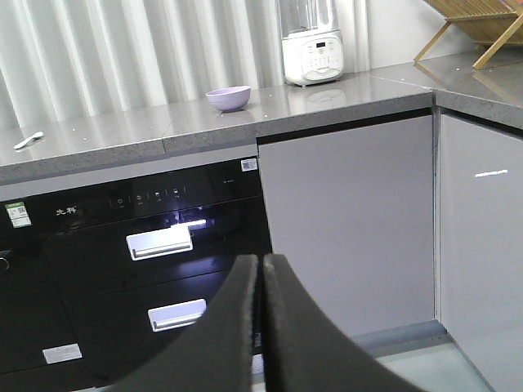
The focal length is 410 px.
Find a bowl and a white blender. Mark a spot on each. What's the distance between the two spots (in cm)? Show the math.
Bowl: pixel (231, 98), depth ≈ 115.9 cm
White blender: pixel (311, 34), depth ≈ 138.8 cm
Offset in the image plane ≈ 36.5 cm
Depth offset = 138.8 - 115.9 = 22.9 cm
Distance = sqrt(offset in the image plane^2 + depth offset^2) = sqrt(36.5^2 + 22.9^2) = 43.1 cm
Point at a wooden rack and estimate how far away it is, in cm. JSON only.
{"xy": [493, 22], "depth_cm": 129.4}
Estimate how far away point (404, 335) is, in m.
1.33
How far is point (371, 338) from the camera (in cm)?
131.9
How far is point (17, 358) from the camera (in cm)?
118.6
